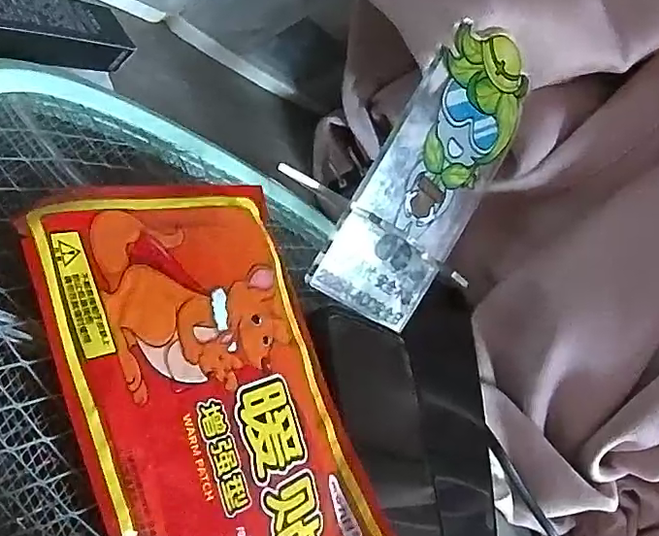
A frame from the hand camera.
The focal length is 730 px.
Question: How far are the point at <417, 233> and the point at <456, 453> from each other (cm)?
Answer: About 11.0 centimetres apart.

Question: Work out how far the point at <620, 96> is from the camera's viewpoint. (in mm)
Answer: Somewhere near 382 millimetres.

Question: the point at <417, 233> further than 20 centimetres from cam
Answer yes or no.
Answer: yes

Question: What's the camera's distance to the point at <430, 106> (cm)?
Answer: 30.1 centimetres or so.

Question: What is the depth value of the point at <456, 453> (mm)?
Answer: Close to 351 millimetres.

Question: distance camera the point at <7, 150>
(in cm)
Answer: 18.3 centimetres.

